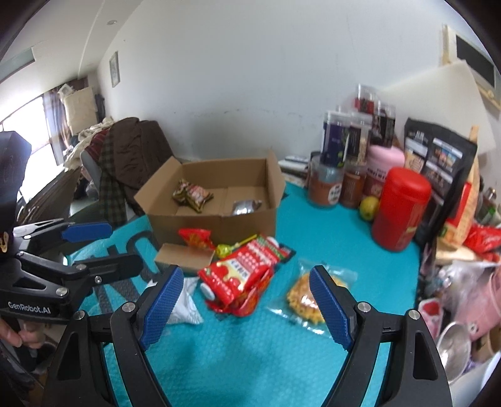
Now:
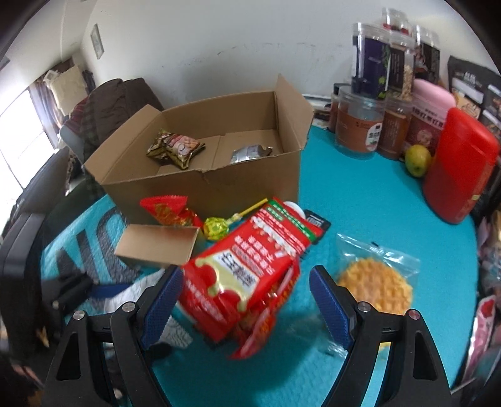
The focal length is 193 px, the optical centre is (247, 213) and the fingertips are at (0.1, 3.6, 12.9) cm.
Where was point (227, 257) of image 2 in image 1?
[234, 262]
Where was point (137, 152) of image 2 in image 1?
[166, 194]
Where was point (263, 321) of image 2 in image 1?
[252, 294]
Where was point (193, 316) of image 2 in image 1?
[215, 290]
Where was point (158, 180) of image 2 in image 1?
[190, 218]
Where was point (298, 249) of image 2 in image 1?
[272, 262]
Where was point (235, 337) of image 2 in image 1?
[237, 302]
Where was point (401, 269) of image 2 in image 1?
[341, 278]
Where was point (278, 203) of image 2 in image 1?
[263, 237]
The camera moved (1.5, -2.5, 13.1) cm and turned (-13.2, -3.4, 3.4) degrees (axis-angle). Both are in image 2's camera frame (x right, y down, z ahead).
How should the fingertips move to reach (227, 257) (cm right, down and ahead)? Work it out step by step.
Match in image 1: (234, 262)
Lens distortion: small
Corrected for the turn = (234, 262) rotated by (13.2, 3.4, -3.4) degrees = (247, 217)
Shift in y = 217 − 257 = -40 px
Pixels from centre = 217 − 213 = 4 px
Depth = (focal length × move down − pixels from centre × move ahead) ÷ shift = (193 × (-2.5) − 4 × 13.1) ÷ (-40) = (-482.5 − 52.4) ÷ (-40) = -534.9 ÷ (-40) = 13.4 cm
Right of the camera = (x − centre x) × depth ÷ focal length = (227 − 247) × 13.4 ÷ 193 = -1.4 cm
Down from the camera = (y − centre y) × depth ÷ focal length = (257 − 213) × 13.4 ÷ 193 = 3.1 cm
From the fingertips = (right, down, depth) − fingertips = (-1.4, 3.1, 13.4) − (0.1, 3.6, 12.9) = (-1.5, -0.5, 0.5) cm
Between the fingers? maybe
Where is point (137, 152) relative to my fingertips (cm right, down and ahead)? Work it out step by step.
Match in image 1: (166, 194)
Lens distortion: too large to triangulate
Estimated depth ≈ 26.1 cm
Right of the camera ≈ -17.4 cm
Down from the camera ≈ -9.7 cm
From the fingertips = (right, down, depth) − fingertips = (-17.4, -9.7, 26.1) − (0.1, 3.6, 12.9) = (-17.5, -13.3, 13.2) cm
Between the fingers? no
